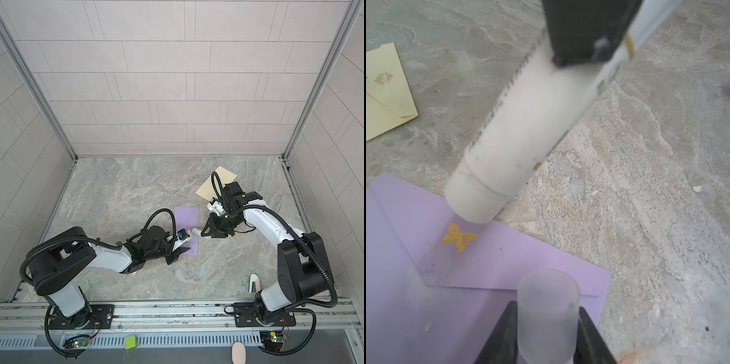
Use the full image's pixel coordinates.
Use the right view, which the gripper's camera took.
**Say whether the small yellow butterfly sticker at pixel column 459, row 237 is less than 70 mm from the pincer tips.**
no

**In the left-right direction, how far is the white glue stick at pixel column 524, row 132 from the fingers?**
5 mm to the left

